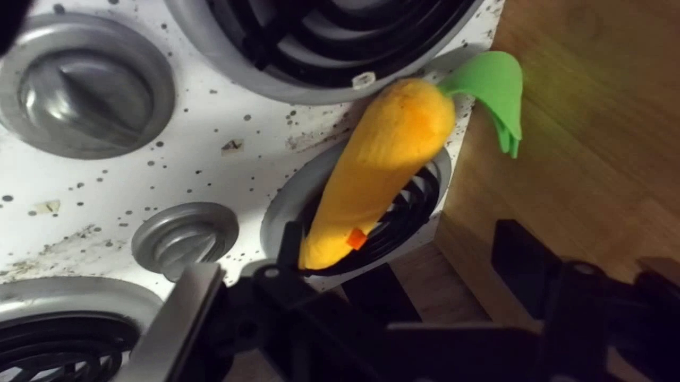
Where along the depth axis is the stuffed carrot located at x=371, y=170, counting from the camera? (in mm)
About 174 mm.
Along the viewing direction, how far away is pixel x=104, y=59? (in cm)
About 11.9 cm.
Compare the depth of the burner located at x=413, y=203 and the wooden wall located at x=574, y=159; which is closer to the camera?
The wooden wall.
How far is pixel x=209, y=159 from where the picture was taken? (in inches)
About 6.9 in.
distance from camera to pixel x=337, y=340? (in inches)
About 3.2 in.
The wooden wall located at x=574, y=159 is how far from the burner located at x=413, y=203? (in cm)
About 10.2 cm.
